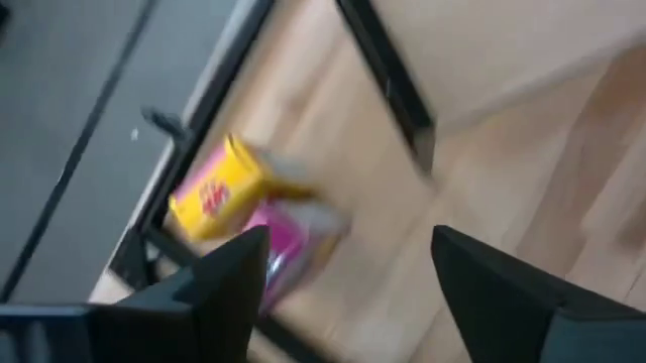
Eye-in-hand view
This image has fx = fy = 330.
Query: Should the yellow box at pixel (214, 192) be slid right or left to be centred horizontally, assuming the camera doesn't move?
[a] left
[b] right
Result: [b] right
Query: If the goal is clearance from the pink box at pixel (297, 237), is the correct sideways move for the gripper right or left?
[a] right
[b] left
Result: [a] right
